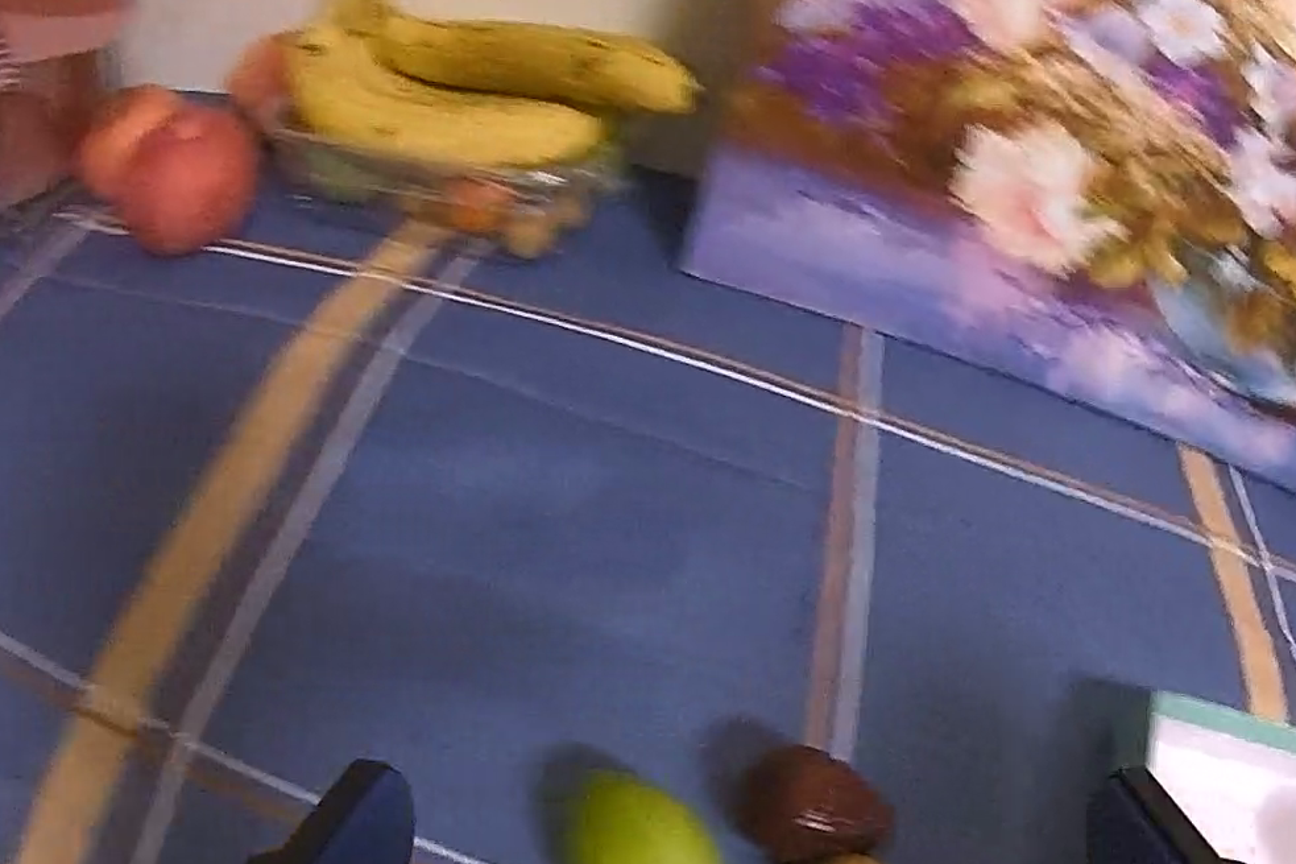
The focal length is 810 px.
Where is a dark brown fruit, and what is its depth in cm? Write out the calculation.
Pixel: (804, 801)
Edges: (774, 858), (850, 766)
Apparent size = √((850 − 774)² + (858 − 766)²) = 119 px
True size ≈ 3.5 cm
Distance from the camera = focal length × true size / apparent size = 810 × 3.5 / 119 = 23.8 cm
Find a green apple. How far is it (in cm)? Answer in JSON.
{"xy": [644, 860], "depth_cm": 19.4}
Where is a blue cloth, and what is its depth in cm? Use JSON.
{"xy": [592, 503], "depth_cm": 29.1}
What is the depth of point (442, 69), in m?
0.334
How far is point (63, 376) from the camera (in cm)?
26.1
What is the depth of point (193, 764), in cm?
19.8
